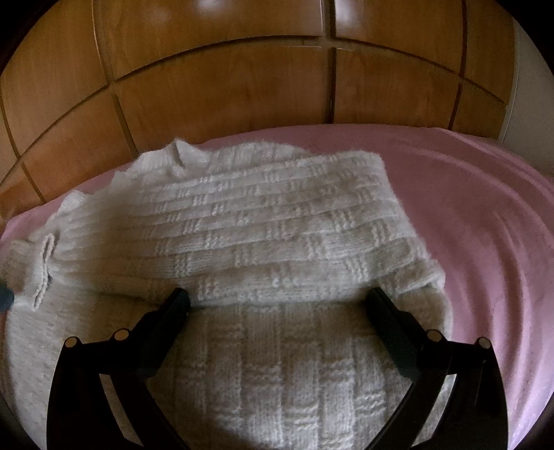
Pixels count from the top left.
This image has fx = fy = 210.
The spot at (320,412) appears at a camera distance of 64 mm.
A straight line from the spot at (403,355) to the spot at (377,104) would be 440 mm long.
The spot at (403,355) appears at a camera distance of 62 mm.
The camera is separated from the spot at (331,295) by 104 mm.
The estimated depth of the spot at (231,306) from the camera is 106 mm.
The spot at (243,71) appears at a camera distance of 287 mm.
The distance from the camera to the spot at (309,77) is 302 mm.
From the lens, the spot at (377,104) is about 338 mm away.
